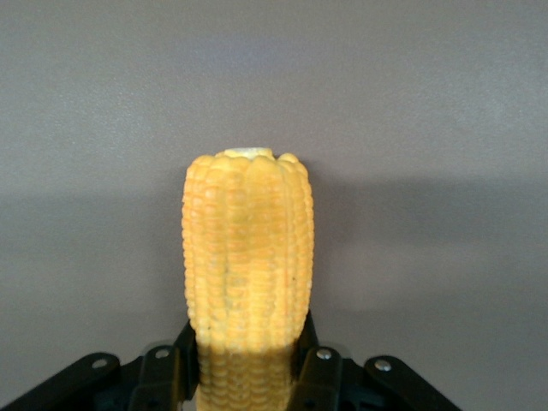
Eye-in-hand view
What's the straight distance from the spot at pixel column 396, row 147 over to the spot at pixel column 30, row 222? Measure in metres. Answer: 0.178 m
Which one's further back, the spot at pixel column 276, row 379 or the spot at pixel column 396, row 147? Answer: The spot at pixel column 396, row 147
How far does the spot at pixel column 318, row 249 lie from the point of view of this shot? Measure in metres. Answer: 0.157 m
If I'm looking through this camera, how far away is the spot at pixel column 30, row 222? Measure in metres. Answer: 0.160 m
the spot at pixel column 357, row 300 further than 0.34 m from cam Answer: No
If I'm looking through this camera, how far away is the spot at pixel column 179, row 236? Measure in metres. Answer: 0.158 m
